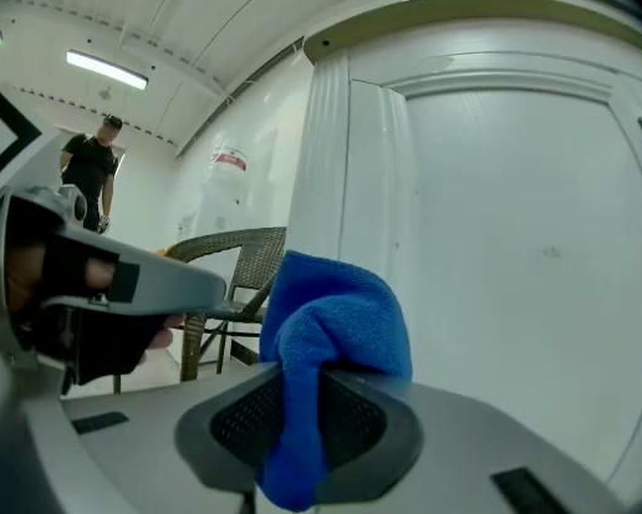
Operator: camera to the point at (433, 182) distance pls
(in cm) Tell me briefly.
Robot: Roughly 10.9 cm from the viewpoint.
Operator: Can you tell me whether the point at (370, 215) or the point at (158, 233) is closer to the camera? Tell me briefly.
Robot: It's the point at (370, 215).
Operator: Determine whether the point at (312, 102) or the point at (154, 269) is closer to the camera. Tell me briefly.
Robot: The point at (154, 269) sits closer.
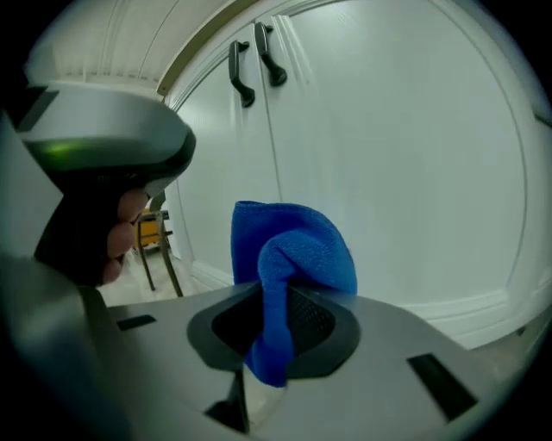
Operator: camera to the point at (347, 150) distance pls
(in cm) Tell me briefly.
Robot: Roughly 7.8 cm from the viewpoint.
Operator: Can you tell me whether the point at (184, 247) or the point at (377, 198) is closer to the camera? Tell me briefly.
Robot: It's the point at (377, 198).
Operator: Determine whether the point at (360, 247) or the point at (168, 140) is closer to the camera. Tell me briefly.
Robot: The point at (168, 140) sits closer.
